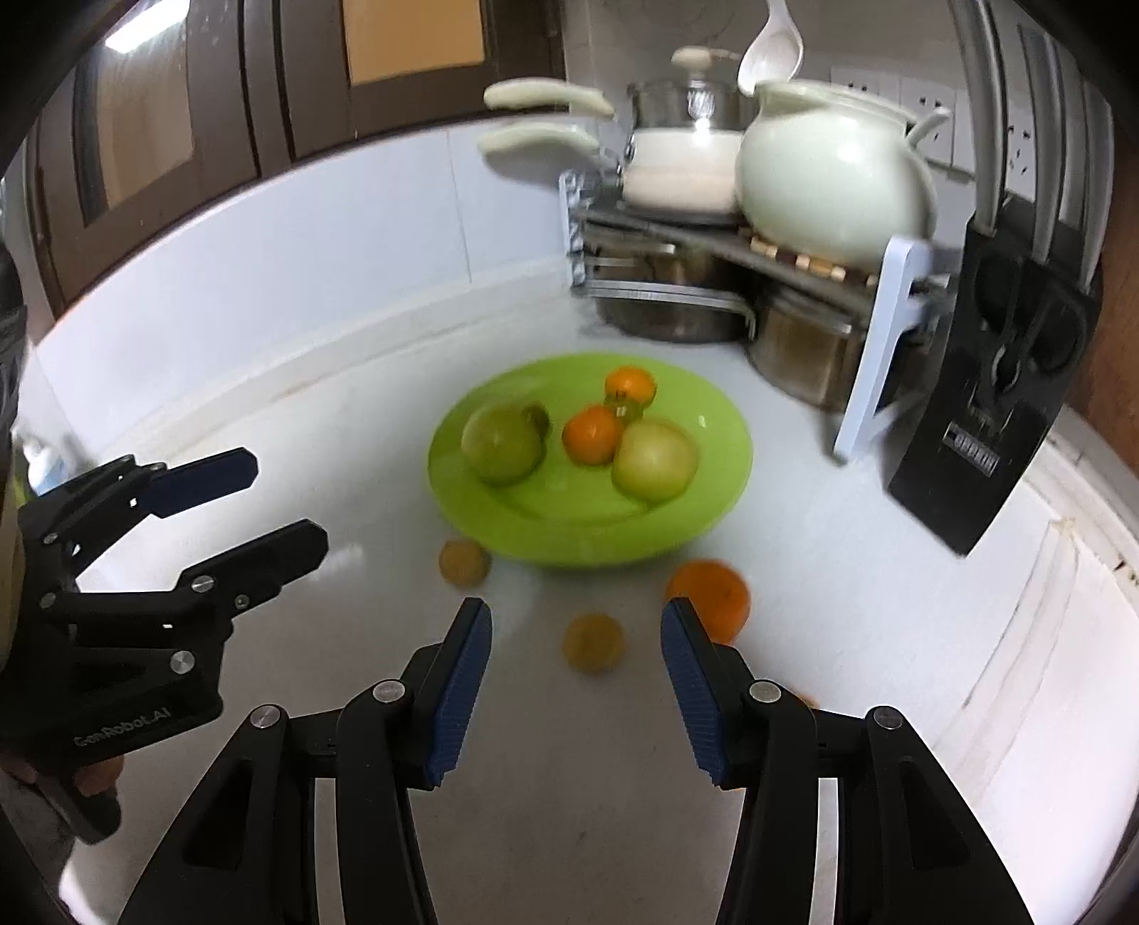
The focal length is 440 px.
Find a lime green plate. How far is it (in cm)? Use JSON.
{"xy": [567, 515], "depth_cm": 26.1}
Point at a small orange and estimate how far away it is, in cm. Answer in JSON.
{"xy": [717, 592], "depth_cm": 18.4}
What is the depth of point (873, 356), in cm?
20.7
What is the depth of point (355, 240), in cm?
37.8
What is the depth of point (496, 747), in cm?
17.1
